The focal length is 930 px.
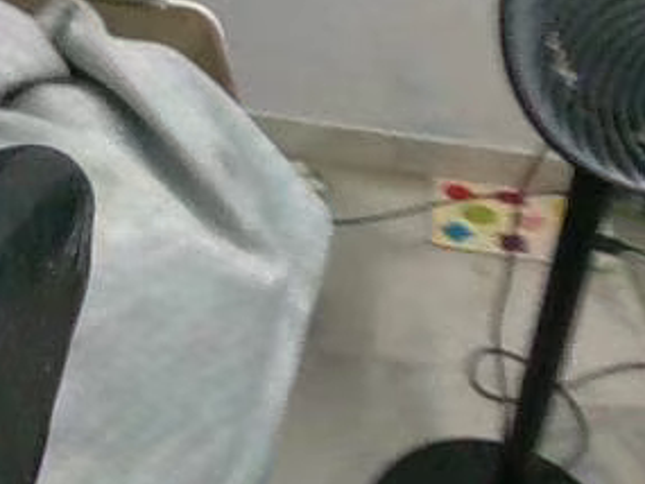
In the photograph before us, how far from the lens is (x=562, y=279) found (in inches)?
31.96

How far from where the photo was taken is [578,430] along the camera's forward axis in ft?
3.924

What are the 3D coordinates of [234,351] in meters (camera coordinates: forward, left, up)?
(0.282, 0.027, -0.033)

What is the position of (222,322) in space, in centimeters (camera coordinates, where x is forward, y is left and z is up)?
(27.7, 3.0, -2.4)

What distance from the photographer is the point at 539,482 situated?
109.8 centimetres

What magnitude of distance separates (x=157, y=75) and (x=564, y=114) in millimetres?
373

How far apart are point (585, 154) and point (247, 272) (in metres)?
0.396

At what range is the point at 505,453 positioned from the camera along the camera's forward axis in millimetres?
947

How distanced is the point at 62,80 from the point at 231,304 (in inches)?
3.56

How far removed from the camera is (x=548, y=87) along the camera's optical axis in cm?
61.2

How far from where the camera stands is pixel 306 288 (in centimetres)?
35.8

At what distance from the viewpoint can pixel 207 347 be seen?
27.2cm

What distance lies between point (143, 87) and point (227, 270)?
67 mm

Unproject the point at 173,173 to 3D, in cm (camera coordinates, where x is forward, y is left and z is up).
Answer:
(29.3, 4.8, 2.2)

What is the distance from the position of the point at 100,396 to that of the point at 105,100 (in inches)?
3.95

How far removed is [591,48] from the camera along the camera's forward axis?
0.605m

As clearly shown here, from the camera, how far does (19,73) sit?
0.271 metres
